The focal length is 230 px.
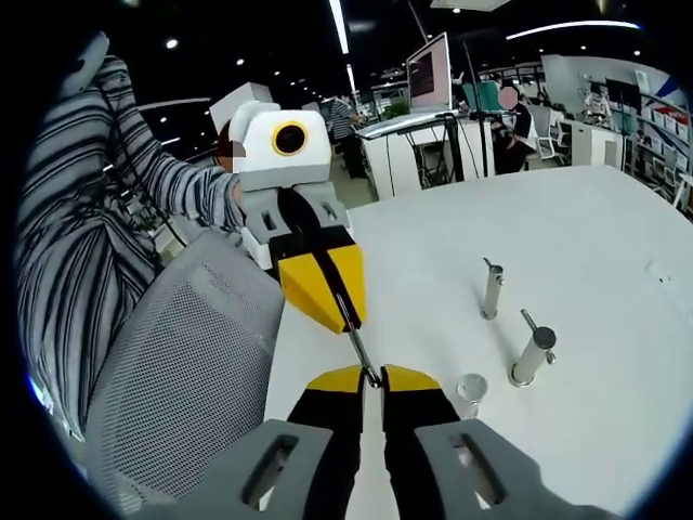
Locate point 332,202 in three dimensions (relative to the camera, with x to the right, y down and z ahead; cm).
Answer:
(-2.1, -4.9, 17.4)

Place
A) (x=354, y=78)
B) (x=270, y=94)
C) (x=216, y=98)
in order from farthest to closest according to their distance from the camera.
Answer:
1. (x=354, y=78)
2. (x=270, y=94)
3. (x=216, y=98)

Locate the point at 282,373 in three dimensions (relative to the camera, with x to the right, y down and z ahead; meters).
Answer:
(-0.089, 0.122, 0.228)

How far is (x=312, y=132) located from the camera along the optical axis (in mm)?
150

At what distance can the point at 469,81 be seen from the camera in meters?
1.188

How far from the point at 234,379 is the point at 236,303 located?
0.104 m

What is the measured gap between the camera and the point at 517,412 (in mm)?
127

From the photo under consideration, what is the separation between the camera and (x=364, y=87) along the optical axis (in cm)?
377.9

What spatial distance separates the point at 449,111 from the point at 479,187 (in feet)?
0.709

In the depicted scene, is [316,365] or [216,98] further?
[216,98]

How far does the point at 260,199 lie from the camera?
159 millimetres

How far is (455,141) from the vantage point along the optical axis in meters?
0.678

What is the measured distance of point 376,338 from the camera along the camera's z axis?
238 millimetres

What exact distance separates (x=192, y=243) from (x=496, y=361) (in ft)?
1.300

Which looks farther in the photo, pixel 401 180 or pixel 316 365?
pixel 401 180

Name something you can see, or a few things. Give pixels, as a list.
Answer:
- cotter pin [353, 337]

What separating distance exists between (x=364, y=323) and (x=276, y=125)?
0.716 feet

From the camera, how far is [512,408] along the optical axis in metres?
0.131
